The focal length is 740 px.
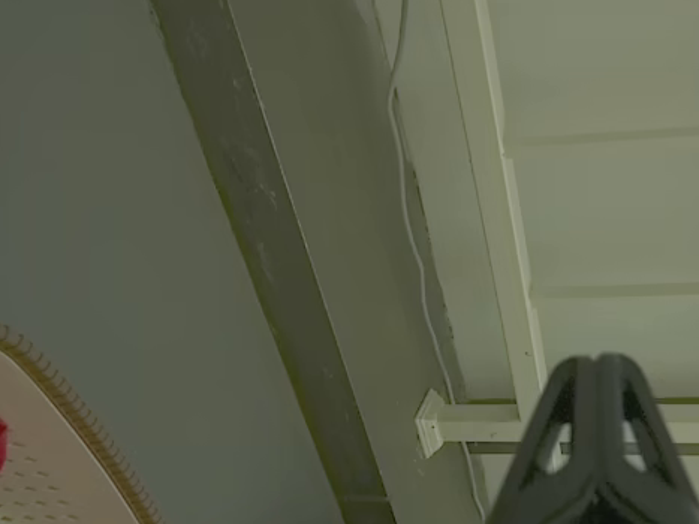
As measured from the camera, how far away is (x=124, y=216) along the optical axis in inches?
27.03

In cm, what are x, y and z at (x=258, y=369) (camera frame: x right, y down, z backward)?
(-9.3, 11.4, -82.8)

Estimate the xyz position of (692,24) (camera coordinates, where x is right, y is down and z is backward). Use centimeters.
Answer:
(42.4, -30.8, -87.6)

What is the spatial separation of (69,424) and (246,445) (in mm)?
349

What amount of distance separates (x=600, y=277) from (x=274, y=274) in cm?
50.9

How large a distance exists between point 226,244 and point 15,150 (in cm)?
23.6

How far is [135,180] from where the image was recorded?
2.295 ft

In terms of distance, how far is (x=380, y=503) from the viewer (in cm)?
92.8

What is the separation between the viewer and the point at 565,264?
1.083 meters

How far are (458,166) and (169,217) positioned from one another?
0.465m

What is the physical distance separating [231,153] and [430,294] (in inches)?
16.66

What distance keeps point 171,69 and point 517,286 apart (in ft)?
1.361

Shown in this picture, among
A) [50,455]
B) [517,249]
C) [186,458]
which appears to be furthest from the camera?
[517,249]

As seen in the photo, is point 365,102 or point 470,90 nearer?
point 470,90

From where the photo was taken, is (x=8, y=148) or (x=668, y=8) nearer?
(x=8, y=148)

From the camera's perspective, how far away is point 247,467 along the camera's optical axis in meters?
0.793

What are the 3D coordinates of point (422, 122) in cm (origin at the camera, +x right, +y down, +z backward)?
(10.4, -19.6, -105.7)

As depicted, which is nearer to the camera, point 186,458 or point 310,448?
point 186,458

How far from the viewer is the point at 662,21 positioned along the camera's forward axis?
891 mm

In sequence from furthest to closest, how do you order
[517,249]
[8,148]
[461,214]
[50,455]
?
[461,214], [517,249], [8,148], [50,455]

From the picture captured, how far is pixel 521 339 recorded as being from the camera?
888 mm

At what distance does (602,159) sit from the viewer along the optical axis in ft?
3.245

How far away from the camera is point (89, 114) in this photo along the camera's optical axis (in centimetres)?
66.2
